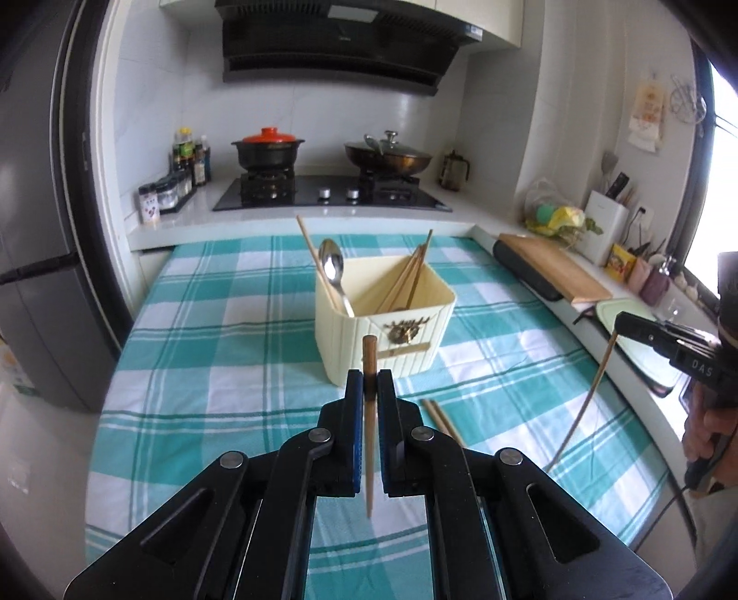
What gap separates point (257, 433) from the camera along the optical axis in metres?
0.30

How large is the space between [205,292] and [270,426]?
12.81 inches

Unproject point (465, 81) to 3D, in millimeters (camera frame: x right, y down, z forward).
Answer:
(478, -1086, 1003)

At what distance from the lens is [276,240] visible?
67.7 centimetres

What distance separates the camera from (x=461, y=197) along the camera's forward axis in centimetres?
111.7

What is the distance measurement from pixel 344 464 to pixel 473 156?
1.33m

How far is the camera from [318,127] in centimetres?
103.5

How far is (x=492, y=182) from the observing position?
1.01m

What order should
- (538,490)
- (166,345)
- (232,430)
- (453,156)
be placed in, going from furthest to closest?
(453,156), (166,345), (232,430), (538,490)

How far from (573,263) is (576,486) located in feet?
2.11

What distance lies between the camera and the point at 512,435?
32.6 centimetres

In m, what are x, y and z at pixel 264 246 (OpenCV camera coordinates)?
(-0.248, -0.143, 0.652)

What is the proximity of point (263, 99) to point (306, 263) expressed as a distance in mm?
852

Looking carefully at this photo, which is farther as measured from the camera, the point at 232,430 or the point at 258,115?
the point at 258,115

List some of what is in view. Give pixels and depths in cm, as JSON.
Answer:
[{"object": "cream utensil holder", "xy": [385, 342], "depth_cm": 33.5}]

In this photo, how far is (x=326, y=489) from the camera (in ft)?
0.22

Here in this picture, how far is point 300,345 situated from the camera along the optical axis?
1.392 feet

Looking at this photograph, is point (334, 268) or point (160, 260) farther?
point (160, 260)
